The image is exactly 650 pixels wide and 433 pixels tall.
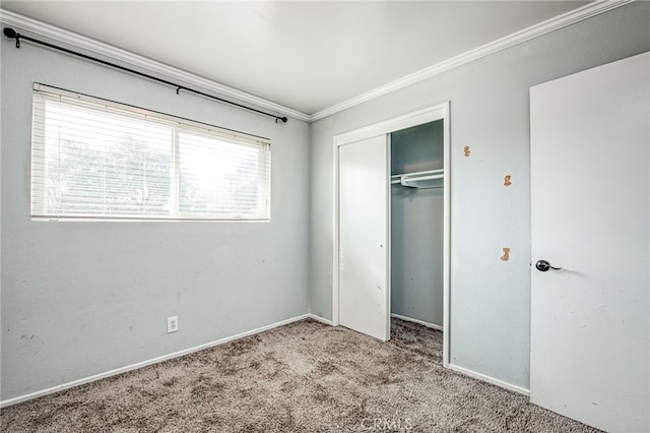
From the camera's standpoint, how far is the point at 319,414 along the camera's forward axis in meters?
1.82

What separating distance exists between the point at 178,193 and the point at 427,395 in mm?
2490

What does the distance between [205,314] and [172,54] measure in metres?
2.21

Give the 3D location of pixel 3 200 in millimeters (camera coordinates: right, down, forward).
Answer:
(-2018, -99, 1875)

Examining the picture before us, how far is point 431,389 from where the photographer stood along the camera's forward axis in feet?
6.84

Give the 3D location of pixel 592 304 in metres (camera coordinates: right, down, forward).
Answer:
(1.53, 0.50, 1.71)

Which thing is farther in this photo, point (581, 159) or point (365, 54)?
point (365, 54)

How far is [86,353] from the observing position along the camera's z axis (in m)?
2.14

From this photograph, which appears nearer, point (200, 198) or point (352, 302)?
point (200, 198)

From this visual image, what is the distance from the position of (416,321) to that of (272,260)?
186 centimetres

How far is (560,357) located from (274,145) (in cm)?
301

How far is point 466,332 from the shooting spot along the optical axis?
2.32 metres

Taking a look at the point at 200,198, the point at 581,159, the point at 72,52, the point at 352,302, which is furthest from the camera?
the point at 352,302

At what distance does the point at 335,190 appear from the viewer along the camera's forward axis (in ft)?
11.2

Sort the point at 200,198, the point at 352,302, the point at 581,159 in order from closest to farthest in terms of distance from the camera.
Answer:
the point at 581,159 → the point at 200,198 → the point at 352,302

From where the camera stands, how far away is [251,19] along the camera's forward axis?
1.92 meters

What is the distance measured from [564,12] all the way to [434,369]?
2.59m

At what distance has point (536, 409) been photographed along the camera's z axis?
186cm

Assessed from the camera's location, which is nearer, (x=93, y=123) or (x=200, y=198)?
(x=93, y=123)

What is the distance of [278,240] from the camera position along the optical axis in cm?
338

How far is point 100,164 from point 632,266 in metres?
3.44

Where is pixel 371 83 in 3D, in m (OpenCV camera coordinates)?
(0.44, -1.25, 2.83)

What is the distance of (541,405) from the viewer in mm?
1869
